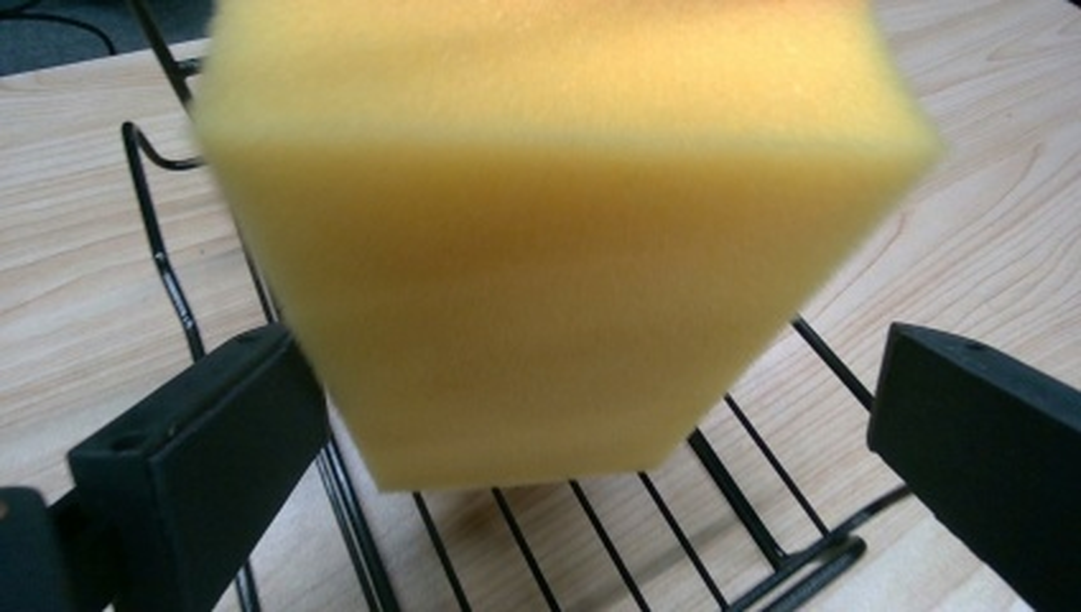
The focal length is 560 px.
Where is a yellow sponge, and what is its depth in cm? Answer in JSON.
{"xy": [554, 187], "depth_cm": 5.1}
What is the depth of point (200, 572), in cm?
6.1
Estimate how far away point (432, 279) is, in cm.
6.1
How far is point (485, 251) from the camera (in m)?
0.058
